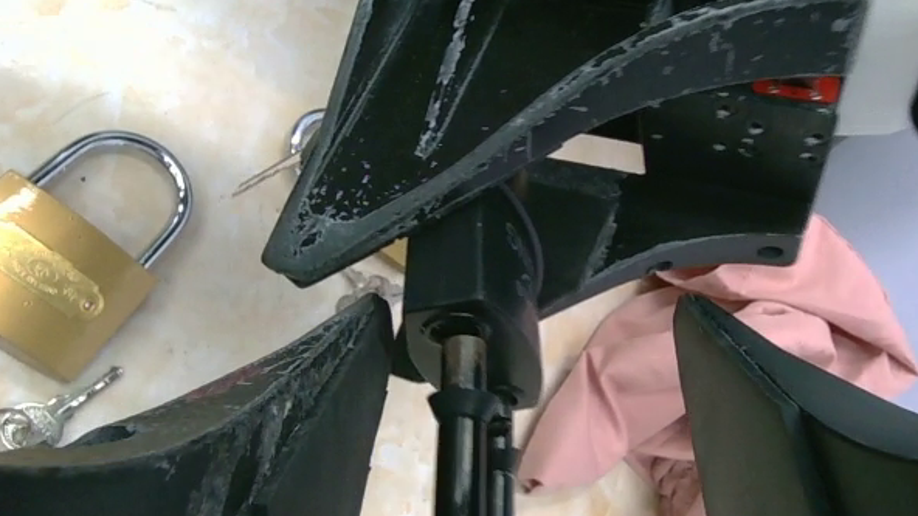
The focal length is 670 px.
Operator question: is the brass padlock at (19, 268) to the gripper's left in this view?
yep
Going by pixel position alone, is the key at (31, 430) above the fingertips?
nope
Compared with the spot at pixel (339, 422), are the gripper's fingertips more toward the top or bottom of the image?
top
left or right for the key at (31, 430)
left
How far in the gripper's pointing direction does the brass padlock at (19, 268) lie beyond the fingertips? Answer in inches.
2.4 inches
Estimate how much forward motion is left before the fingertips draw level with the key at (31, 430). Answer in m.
0.019 metres
